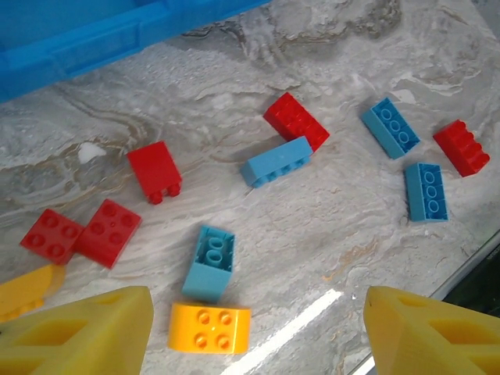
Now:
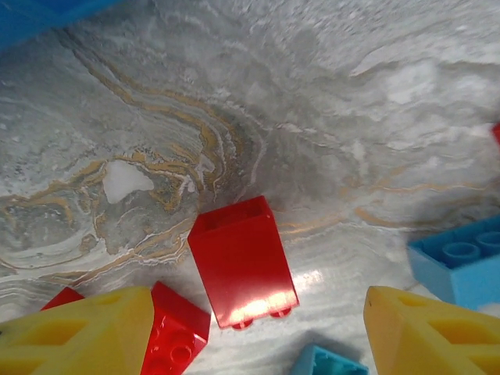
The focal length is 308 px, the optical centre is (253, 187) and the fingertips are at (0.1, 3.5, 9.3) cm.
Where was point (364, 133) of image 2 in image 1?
[206, 122]
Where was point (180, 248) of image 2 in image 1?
[121, 183]
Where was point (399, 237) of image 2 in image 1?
[235, 167]
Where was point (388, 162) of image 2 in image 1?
[220, 133]
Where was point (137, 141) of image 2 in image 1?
[96, 133]
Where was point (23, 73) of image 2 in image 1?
[36, 107]
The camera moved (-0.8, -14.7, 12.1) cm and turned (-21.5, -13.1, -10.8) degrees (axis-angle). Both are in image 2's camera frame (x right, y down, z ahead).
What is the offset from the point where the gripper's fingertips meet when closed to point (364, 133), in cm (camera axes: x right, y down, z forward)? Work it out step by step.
In image 1: (206, 122)
Lens distortion: small
Corrected for the turn = (206, 122) rotated by (21.5, 13.1, 10.8) degrees = (303, -18)
Parallax in y = -18 - 133 = -151 px
Pixels from centre = -18 - 187 = -205 px
Depth = (focal length · move down - pixels from centre · move ahead) / parallax = (308 · (-14.7) - (-205) · 12.1) / (-151) = (-4527.6 - (-2480.5)) / (-151) = -2047.1 / (-151) = 13.6 cm
Right of the camera = (x - centre x) · depth / focal length = (364 - 253) · 13.6 / 308 = 4.9 cm
Down from the camera = (y - centre y) · depth / focal length = (133 - 187) · 13.6 / 308 = -2.4 cm
From the fingertips = (right, down, depth) - fingertips = (4.9, -2.4, 13.6) - (0.1, 3.5, 9.3) = (4.8, -5.9, 4.3) cm
If I closed now, would that point be between the fingertips? no
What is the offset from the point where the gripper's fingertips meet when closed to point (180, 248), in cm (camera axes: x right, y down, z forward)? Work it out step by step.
In image 1: (121, 183)
Lens distortion: small
Corrected for the turn = (121, 183) rotated by (21.5, 13.1, 10.8) degrees = (205, 46)
Parallax in y = 46 - 248 = -202 px
Pixels from centre = 46 - 187 = -141 px
Depth = (focal length · move down - pixels from centre · move ahead) / parallax = (308 · (-14.7) - (-141) · 12.1) / (-202) = (-4527.6 - (-1706.1)) / (-202) = -2821.5 / (-202) = 14.0 cm
Right of the camera = (x - centre x) · depth / focal length = (180 - 253) · 14.0 / 308 = -3.3 cm
Down from the camera = (y - centre y) · depth / focal length = (248 - 187) · 14.0 / 308 = 2.8 cm
From the fingertips = (right, down, depth) - fingertips = (-3.3, 2.8, 14.0) - (0.1, 3.5, 9.3) = (-3.4, -0.7, 4.7) cm
If I closed now, would that point be between the fingertips? no
